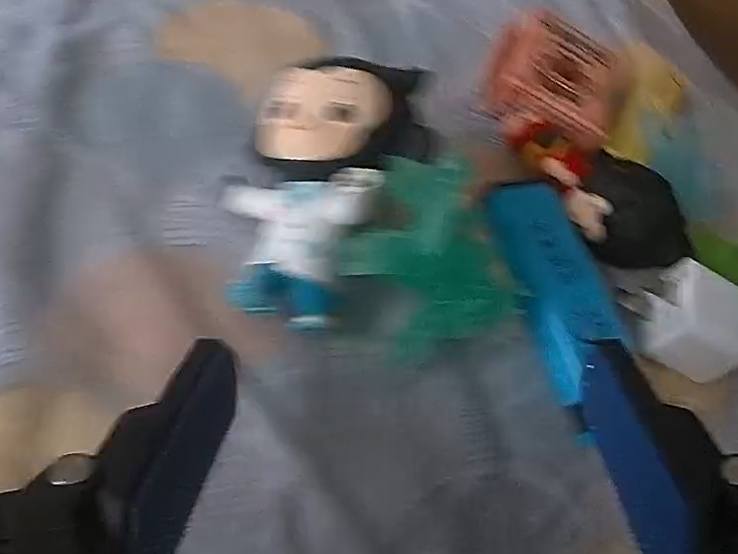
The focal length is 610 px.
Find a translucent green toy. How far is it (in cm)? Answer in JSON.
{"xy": [437, 254], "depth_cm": 13.2}
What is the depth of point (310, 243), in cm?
13.7
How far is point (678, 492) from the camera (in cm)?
6.8
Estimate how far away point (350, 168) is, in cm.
13.8
